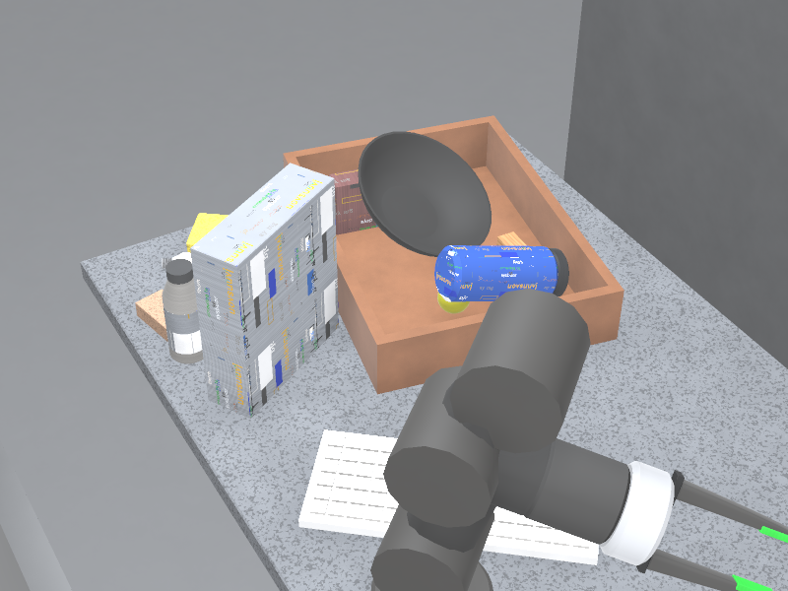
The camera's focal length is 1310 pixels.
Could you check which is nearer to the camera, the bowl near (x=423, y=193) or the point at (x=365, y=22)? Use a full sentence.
Comparing how far the bowl near (x=423, y=193) and the point at (x=365, y=22) are from the camera, the nearer is the bowl near (x=423, y=193).
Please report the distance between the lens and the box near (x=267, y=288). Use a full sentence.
The picture puts the box near (x=267, y=288) at a depth of 1.39 m.
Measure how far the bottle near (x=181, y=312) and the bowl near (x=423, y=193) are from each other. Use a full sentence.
The distance separating the bottle near (x=181, y=312) and the bowl near (x=423, y=193) is roughly 0.38 m.
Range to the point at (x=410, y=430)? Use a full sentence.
The camera's distance to the point at (x=410, y=430) comes out to 1.02 m.
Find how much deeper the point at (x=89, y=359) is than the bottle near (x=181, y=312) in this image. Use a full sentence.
The range offset of the point at (x=89, y=359) beyond the bottle near (x=181, y=312) is 1.11 m.
